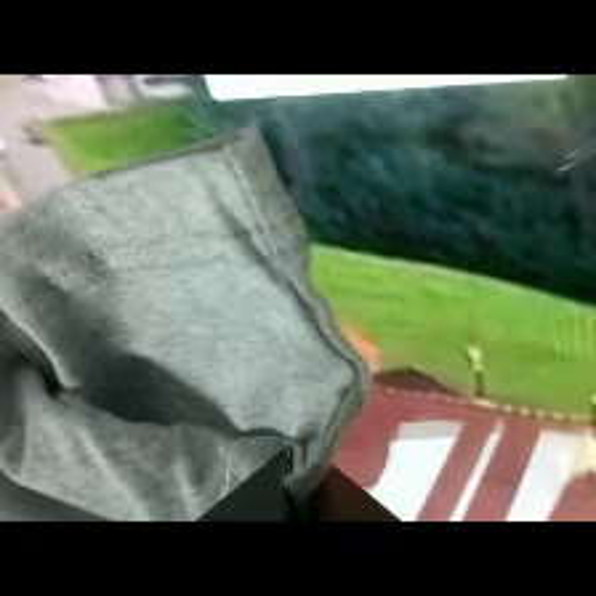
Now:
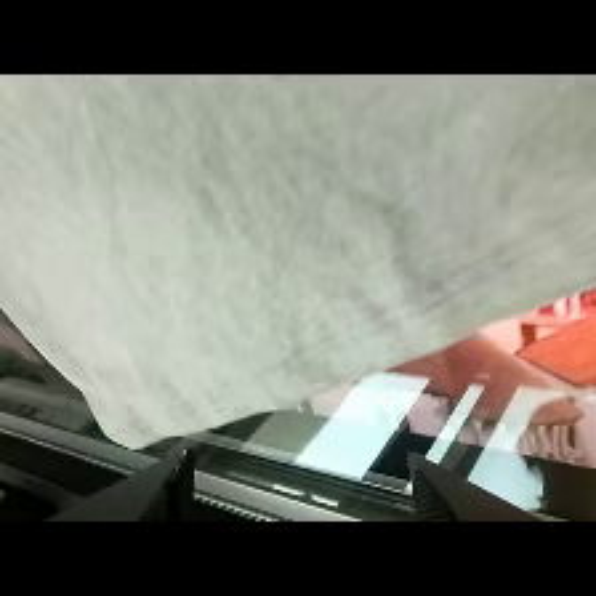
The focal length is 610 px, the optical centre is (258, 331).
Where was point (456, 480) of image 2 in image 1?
on the gripper
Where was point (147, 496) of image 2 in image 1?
on the gripper
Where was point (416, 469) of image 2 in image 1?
on the gripper
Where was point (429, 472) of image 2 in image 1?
on the gripper
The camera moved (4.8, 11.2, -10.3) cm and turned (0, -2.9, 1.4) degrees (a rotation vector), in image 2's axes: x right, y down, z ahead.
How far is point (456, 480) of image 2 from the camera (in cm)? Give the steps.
Same point in image 1: it moves with the camera, so can't triangulate
Estimated depth ≈ 16.5 cm
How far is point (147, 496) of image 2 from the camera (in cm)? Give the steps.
Same point in image 1: it moves with the camera, so can't triangulate
Estimated depth ≈ 15.4 cm
